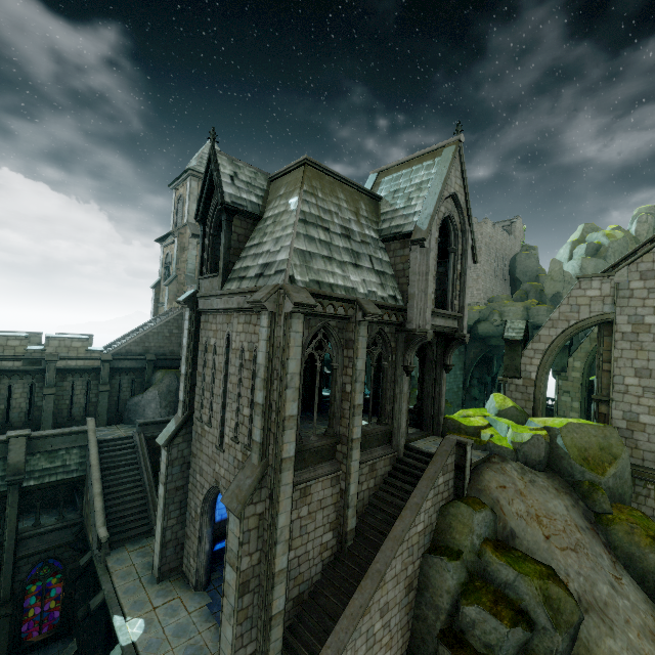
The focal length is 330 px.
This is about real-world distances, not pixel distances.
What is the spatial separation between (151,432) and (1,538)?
8.06 meters

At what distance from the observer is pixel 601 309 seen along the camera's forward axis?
54.8ft

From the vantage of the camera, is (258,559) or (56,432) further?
(56,432)

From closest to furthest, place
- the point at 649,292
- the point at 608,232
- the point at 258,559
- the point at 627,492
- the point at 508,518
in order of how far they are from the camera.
the point at 258,559 < the point at 508,518 < the point at 627,492 < the point at 649,292 < the point at 608,232

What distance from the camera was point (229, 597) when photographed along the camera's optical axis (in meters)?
9.85

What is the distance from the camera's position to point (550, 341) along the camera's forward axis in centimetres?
1822

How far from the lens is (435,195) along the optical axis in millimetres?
14789

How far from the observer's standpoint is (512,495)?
1320 cm

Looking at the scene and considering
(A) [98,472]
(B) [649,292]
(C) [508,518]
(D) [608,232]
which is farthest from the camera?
(D) [608,232]

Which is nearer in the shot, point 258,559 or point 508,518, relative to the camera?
point 258,559

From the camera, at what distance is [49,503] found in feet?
68.3

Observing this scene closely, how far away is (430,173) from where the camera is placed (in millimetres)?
15969

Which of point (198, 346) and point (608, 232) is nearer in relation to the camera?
point (198, 346)

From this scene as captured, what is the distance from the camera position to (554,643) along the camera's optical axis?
9.98m

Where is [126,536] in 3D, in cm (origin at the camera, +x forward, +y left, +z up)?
(1694, 1040, -1082)

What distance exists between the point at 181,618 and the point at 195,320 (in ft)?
38.9

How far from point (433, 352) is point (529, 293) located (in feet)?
109

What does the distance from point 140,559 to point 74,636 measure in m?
7.51

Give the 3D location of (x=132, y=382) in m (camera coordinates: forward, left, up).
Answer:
(24.70, 14.71, -4.13)

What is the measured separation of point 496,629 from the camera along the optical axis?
10.1m

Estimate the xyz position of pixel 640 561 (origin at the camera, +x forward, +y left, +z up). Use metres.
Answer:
(12.01, -11.46, -8.57)

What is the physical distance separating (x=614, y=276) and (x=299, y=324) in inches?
655

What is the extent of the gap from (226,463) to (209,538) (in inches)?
170
